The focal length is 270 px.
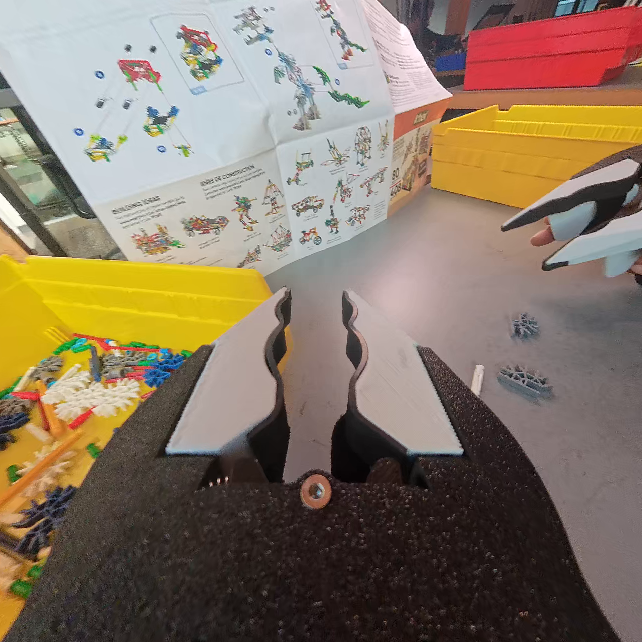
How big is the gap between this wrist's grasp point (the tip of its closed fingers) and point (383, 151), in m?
0.337

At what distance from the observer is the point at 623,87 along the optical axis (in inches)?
19.25

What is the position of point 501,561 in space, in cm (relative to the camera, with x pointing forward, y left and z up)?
(4.3, -2.9, -3.9)

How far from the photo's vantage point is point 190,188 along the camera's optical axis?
0.835 feet

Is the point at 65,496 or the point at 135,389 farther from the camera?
the point at 135,389

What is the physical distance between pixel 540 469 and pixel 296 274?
0.310m

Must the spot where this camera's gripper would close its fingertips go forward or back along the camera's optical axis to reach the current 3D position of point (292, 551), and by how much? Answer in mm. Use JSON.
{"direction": "back", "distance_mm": 108}

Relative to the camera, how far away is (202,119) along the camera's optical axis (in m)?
0.255

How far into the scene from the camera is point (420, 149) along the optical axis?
483mm

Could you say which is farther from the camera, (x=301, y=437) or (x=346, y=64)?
(x=346, y=64)

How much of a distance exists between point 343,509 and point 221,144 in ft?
1.023

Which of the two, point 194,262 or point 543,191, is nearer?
point 194,262

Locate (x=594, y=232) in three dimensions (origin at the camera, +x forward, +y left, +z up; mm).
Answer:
(204, -207, 67)

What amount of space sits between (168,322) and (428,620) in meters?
0.278

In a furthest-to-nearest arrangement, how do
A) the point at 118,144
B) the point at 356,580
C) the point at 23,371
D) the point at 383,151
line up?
1. the point at 383,151
2. the point at 23,371
3. the point at 118,144
4. the point at 356,580

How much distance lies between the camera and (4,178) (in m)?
1.281

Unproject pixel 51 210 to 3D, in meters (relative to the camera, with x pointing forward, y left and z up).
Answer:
(2.928, 2.932, 1.198)

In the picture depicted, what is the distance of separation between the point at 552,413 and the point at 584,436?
0.020m

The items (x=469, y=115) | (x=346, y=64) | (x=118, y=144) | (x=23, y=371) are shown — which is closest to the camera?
(x=118, y=144)

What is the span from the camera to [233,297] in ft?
0.717

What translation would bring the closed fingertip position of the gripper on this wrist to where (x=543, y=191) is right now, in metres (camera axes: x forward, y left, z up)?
(0.247, -0.330, 0.177)

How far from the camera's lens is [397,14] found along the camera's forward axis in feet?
1.851

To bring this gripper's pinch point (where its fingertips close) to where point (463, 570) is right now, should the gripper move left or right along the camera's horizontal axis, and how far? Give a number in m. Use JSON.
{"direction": "right", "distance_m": 0.022}

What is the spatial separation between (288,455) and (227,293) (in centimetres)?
13.4

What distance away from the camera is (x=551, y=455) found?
0.182 m

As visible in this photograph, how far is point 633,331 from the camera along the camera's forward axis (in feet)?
0.805

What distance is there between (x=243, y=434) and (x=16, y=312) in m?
0.357
